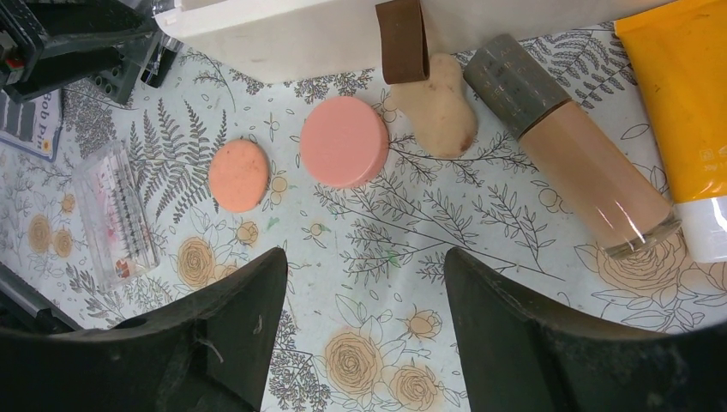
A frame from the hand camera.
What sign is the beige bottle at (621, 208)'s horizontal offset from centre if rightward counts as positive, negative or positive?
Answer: Positive
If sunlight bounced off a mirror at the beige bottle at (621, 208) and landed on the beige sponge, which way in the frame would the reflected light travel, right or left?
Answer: Left
